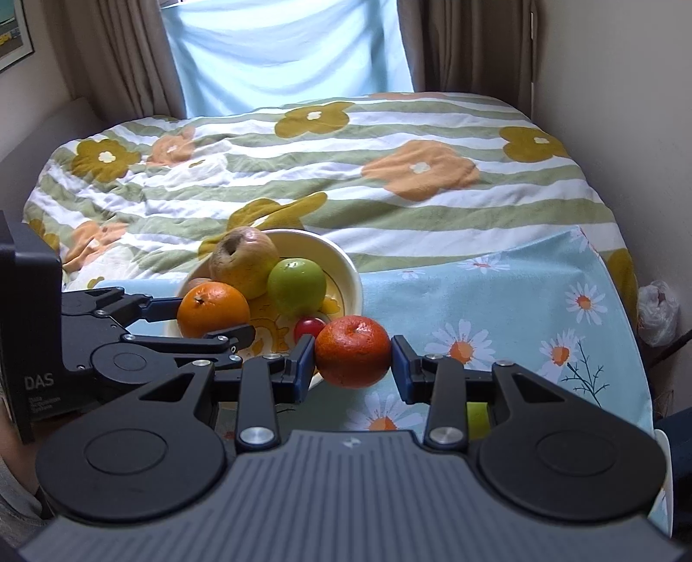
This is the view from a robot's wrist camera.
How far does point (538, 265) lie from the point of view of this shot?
Around 31.9 cm.

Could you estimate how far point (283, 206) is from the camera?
It's about 71.9 cm away.

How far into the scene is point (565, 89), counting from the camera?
I'd say 81.4 cm.

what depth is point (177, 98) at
129.9 cm, roughly.

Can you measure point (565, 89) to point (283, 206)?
Around 103.5 cm, point to point.

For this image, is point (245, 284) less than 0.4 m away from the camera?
Yes.

